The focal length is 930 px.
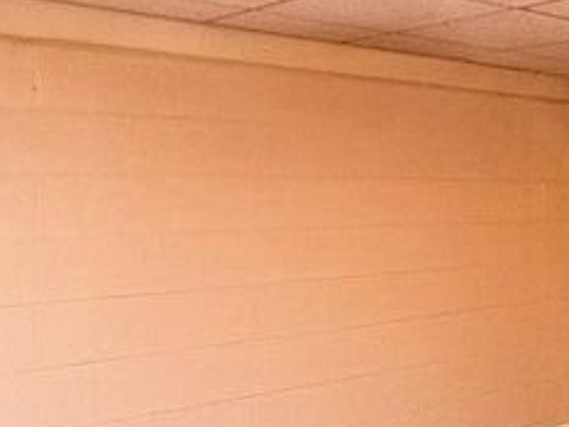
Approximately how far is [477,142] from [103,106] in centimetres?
210

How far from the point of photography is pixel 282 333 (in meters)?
3.95

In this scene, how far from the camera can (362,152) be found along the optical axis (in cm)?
429

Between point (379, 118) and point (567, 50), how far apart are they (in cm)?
91

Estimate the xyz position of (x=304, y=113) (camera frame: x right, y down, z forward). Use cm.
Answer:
(9, -42, 408)

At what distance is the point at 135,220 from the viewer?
3.53 metres

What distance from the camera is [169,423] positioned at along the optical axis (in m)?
3.58

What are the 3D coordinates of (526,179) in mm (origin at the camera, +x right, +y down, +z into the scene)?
(1305, -179, 5025)

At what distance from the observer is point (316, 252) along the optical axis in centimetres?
409

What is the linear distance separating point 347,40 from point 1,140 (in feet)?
5.13

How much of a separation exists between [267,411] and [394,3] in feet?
5.61

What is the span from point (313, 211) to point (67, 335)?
126 cm

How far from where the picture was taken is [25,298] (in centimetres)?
325

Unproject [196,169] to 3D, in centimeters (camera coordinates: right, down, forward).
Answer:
(-34, -16, 371)

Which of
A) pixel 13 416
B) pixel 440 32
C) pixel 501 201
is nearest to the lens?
pixel 13 416

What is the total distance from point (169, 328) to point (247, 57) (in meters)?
1.13

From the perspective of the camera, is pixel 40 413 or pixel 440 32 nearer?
pixel 40 413

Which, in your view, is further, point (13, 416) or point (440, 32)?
point (440, 32)

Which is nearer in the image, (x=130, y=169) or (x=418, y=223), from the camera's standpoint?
(x=130, y=169)

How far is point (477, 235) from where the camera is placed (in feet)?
15.7

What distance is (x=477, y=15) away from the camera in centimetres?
354

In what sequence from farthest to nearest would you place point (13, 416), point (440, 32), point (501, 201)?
point (501, 201) → point (440, 32) → point (13, 416)

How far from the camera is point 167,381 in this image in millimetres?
3579
